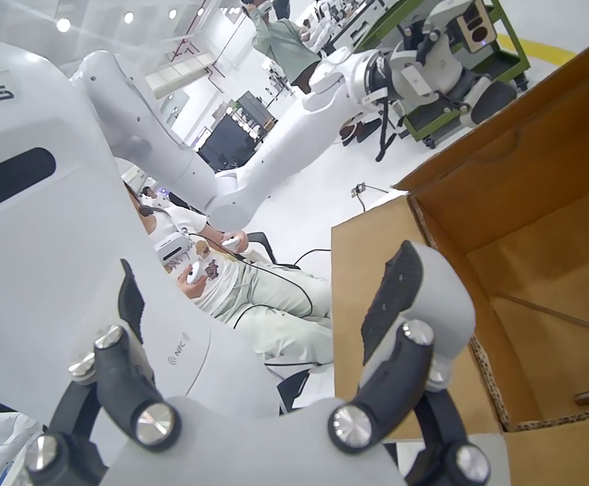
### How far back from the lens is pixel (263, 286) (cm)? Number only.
97.6

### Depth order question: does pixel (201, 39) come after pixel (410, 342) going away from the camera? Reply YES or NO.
YES

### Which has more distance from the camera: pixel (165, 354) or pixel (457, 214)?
pixel (457, 214)

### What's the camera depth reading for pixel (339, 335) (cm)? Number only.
29.5

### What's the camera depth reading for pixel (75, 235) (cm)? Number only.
20.4

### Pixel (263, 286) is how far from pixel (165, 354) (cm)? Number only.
70.9

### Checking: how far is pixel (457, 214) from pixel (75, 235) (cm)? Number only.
48.1

